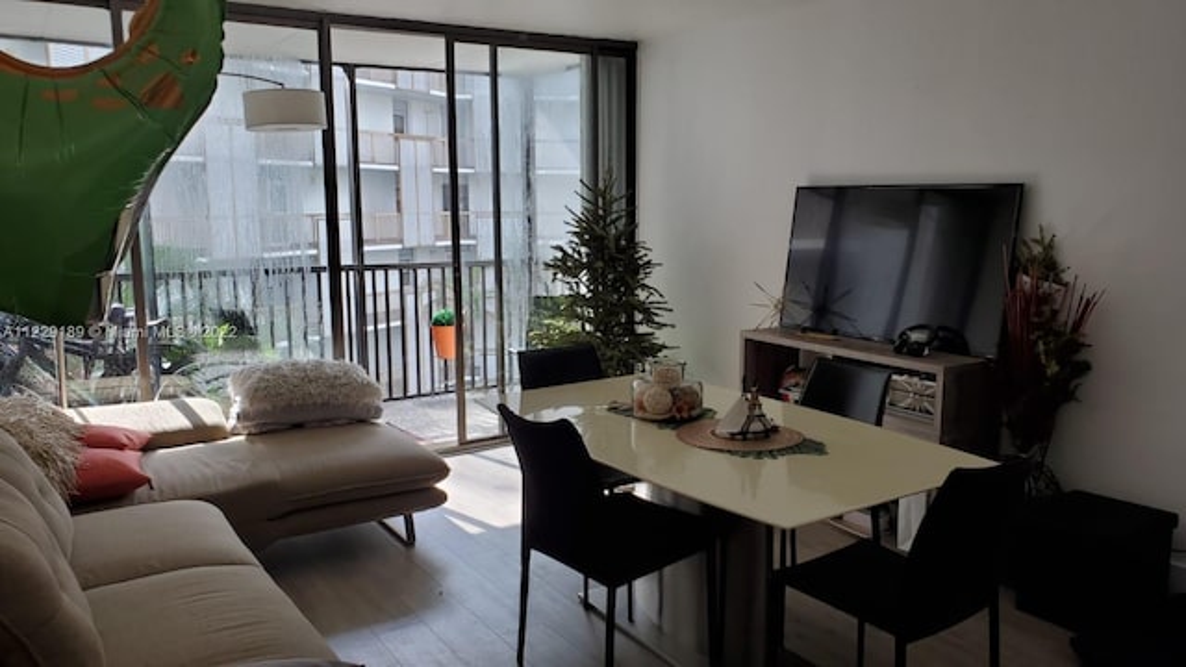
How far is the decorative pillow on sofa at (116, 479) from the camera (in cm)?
310.0
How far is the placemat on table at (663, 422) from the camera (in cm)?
293.9
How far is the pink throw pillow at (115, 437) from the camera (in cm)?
344.5
